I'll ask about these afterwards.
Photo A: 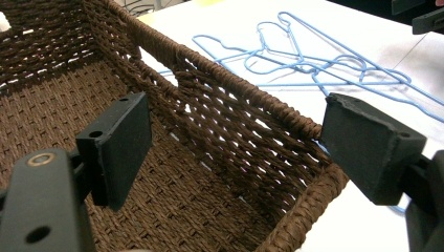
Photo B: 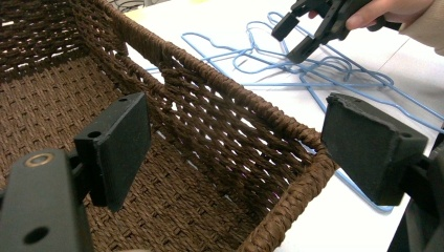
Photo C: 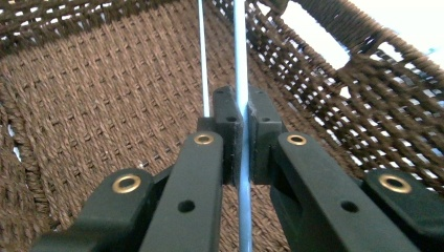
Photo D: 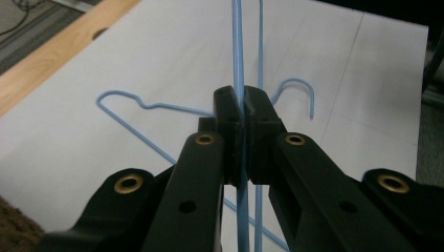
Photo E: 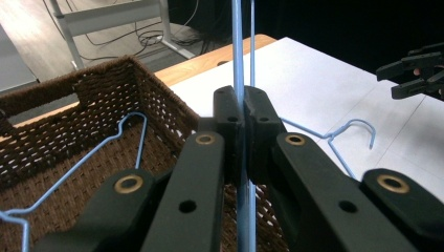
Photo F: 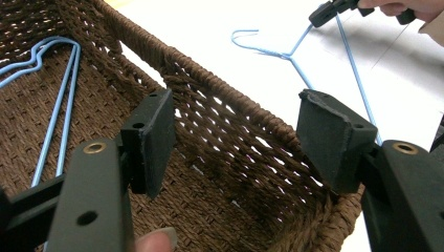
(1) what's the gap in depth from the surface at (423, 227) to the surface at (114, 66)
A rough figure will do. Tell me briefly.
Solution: 8 inches more distance.
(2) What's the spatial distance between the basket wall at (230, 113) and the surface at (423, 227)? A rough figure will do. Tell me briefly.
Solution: That's roughly 4 inches.
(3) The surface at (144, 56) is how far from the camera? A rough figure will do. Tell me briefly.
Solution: Maybe 7 inches.
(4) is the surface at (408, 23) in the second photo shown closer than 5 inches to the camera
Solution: No.
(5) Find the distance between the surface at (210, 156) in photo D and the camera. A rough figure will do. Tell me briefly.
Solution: It's about 3 inches away.
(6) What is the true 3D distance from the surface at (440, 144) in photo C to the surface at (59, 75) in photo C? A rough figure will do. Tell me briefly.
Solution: Roughly 13 inches.
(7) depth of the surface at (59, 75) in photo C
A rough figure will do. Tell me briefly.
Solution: Its depth is about 9 inches.
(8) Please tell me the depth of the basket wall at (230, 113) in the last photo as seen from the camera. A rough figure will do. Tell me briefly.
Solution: The depth is 6 inches.
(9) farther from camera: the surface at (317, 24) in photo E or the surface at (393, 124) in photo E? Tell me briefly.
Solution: The surface at (317, 24) in photo E sits farther back.
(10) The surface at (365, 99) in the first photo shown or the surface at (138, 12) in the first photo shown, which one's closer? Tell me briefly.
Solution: The surface at (365, 99) in the first photo shown sits closer.
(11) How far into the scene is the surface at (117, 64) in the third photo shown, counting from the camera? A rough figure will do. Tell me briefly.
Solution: About 9 inches from the camera.
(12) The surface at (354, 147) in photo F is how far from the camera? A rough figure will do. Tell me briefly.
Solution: Roughly 3 inches.
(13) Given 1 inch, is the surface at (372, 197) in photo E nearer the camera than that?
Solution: No.
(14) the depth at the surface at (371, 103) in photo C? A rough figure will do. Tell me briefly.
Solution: It's about 8 inches away.
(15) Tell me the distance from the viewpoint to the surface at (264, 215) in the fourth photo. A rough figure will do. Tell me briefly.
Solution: 9 inches, roughly.
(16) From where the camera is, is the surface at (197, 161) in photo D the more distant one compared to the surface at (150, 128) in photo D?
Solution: No.
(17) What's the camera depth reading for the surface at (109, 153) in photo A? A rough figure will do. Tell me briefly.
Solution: Maybe 3 inches.
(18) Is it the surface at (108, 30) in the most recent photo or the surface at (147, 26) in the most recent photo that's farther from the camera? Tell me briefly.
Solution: It's the surface at (147, 26) in the most recent photo.
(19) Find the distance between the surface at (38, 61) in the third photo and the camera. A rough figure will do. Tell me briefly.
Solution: It's 9 inches away.
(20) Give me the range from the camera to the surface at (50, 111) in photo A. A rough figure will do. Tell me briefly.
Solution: Roughly 11 inches from the viewpoint.
